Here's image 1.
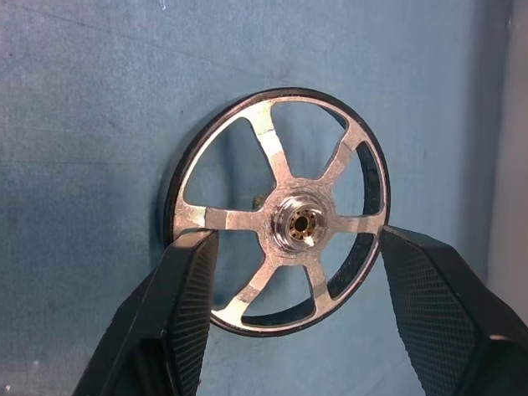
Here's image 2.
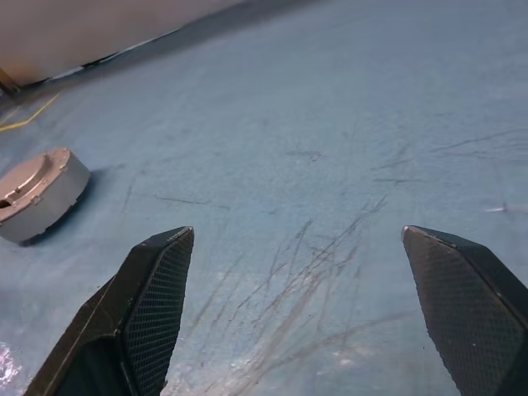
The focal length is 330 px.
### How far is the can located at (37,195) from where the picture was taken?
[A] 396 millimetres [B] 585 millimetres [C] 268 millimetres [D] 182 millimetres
C

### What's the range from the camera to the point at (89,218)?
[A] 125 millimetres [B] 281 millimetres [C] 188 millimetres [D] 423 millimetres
B

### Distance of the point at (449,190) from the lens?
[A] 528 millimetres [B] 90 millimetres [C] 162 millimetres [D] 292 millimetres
C

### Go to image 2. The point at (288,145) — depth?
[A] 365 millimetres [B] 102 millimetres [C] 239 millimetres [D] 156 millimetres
C

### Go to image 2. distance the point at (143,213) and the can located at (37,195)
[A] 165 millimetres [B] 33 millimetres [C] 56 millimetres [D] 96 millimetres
D

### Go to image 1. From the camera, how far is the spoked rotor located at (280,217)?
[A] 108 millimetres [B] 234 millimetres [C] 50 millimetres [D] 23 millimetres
A

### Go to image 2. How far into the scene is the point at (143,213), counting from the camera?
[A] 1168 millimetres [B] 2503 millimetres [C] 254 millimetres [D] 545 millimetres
C

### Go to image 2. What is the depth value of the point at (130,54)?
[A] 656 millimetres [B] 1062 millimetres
A

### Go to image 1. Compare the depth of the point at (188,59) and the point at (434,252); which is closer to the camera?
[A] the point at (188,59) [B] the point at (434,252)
B

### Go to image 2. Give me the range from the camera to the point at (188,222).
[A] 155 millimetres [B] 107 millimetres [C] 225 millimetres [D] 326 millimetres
C

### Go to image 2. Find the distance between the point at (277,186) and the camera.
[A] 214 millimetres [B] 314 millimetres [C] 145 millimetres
A

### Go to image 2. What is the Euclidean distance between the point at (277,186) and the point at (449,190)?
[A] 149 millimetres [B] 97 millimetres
B

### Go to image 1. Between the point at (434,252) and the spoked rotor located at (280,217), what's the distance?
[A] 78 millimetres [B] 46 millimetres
B

